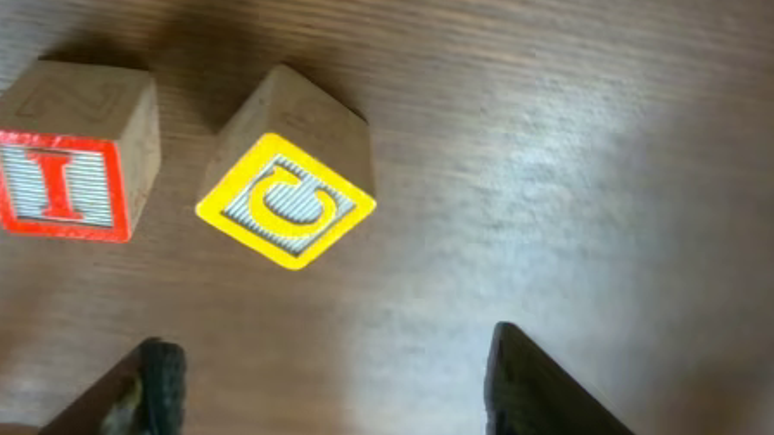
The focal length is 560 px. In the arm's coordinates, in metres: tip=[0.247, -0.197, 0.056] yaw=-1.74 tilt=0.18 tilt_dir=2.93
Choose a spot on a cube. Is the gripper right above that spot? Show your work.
Cube: at (289, 182)
Spot straight below the gripper: (313, 222)
Gap right in the image ≈ -0.005 m
Gap up in the image ≈ 0.011 m
Image right, in the arm's axes = (cos(yaw), sin(yaw)) = (cos(-1.74), sin(-1.74)) = (-0.168, -0.986)
Image up, in the arm's axes = (-sin(yaw), cos(yaw)) = (0.986, -0.168)
Move = gap right × image right + gap up × image up = -0.005 × (-0.168, -0.986) + 0.011 × (0.986, -0.168) = (0.012, 0.003) m
Goal = tip + move = (0.247, -0.197) + (0.012, 0.003) = (0.259, -0.194) m
Distance to move = √(0.012² + 0.003²) = 0.012 m
Lined up (within 0.02 m)? 0.012 < 0.02, so yes
